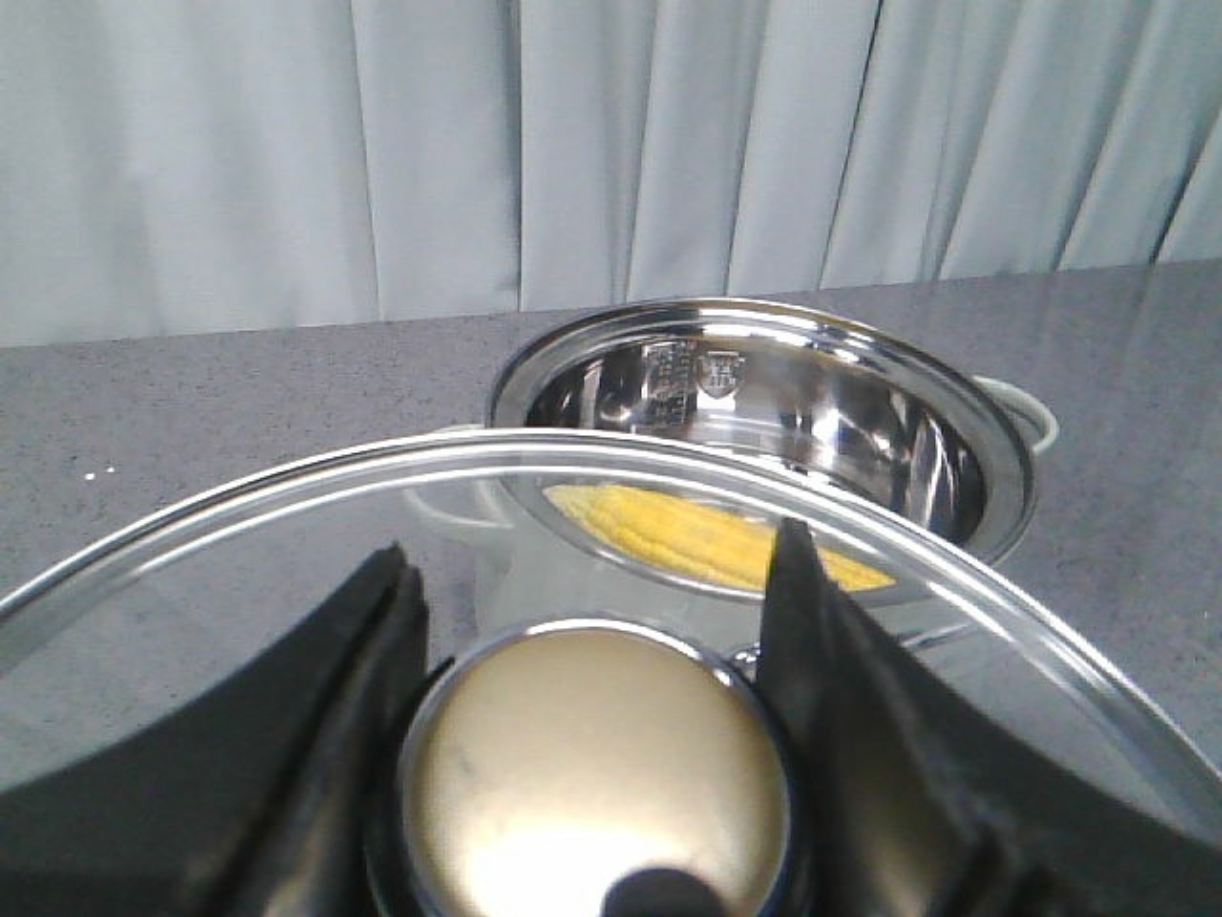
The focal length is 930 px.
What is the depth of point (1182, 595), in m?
0.532
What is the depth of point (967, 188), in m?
0.861
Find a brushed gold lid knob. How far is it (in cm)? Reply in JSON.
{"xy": [592, 786], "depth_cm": 9.1}
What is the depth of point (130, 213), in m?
0.667
